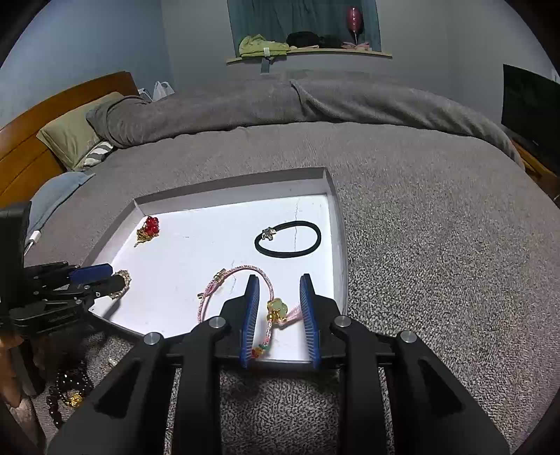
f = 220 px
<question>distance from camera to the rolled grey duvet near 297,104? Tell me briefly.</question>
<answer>The rolled grey duvet near 297,104 sits about 0.534 m away.</answer>
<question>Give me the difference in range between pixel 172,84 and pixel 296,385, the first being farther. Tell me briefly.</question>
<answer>Depth difference is 1.609 m.</answer>
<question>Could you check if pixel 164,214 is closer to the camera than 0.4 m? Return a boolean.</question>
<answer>True</answer>
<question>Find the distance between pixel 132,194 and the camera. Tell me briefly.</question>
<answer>About 0.370 m from the camera.</answer>
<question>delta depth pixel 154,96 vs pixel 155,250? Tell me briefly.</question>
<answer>Something like 1.253 m.</answer>
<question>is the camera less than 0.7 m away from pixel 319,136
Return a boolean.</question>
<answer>True</answer>
